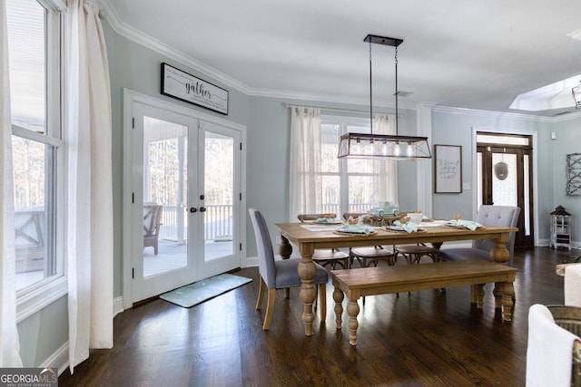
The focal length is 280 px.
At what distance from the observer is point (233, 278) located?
358cm

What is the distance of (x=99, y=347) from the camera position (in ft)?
6.48

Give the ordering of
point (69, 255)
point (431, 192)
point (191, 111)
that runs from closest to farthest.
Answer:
point (69, 255)
point (191, 111)
point (431, 192)

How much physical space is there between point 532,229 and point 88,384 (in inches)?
286

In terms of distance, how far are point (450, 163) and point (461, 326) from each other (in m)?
3.55

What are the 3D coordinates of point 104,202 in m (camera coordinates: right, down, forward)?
(-1.31, 0.06, 2.01)

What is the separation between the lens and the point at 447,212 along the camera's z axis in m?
5.11

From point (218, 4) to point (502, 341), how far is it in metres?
3.41

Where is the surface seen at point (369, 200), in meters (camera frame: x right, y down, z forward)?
(1.30, 0.12, 4.70)

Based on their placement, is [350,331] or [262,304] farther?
[262,304]

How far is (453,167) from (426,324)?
144 inches

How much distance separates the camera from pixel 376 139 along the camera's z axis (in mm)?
2711

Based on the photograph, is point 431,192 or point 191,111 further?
point 431,192

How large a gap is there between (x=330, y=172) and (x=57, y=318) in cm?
366

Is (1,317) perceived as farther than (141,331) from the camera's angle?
No

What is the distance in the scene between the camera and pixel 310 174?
435 cm

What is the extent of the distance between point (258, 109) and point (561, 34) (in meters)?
3.49

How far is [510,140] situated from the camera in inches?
222

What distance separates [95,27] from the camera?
2.01m

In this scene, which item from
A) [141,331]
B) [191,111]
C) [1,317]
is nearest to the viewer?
[1,317]

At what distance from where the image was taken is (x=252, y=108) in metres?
4.28

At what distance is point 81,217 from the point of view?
1.83 metres

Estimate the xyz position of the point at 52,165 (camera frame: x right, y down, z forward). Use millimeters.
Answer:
(-1516, -179, 1812)
